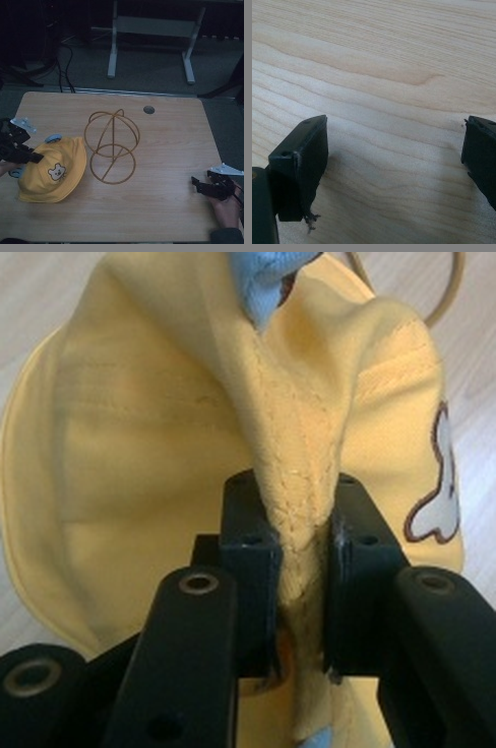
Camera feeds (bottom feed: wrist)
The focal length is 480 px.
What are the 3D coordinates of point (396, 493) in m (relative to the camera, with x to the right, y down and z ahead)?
(0.043, -0.002, 0.139)

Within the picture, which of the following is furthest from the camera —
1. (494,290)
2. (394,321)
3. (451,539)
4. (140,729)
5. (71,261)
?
(494,290)

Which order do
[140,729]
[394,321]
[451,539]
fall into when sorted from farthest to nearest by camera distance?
[451,539], [394,321], [140,729]

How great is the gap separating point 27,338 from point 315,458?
255mm

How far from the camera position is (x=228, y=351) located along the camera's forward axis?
9.2 centimetres

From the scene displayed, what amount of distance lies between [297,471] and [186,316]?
1.86 inches

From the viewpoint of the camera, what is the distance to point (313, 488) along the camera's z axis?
9.1 cm

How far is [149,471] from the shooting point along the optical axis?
148mm

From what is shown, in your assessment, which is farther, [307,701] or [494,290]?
[494,290]

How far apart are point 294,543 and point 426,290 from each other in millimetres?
285

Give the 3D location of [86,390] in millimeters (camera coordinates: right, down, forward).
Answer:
(-55, -37, 159)

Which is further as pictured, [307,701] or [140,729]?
[307,701]

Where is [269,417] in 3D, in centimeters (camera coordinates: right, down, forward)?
(0.4, -1.6, 8.9)

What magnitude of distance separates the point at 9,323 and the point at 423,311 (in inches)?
10.17

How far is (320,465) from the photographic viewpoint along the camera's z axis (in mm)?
93

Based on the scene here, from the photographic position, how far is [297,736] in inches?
3.47

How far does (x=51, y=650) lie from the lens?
0.202 ft

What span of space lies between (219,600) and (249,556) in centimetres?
1.3

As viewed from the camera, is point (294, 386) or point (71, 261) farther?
point (71, 261)

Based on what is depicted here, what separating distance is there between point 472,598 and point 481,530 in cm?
24.4

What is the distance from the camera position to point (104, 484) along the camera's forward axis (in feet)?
0.52

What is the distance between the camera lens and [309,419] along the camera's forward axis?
0.09 metres

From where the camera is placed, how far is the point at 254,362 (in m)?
0.09
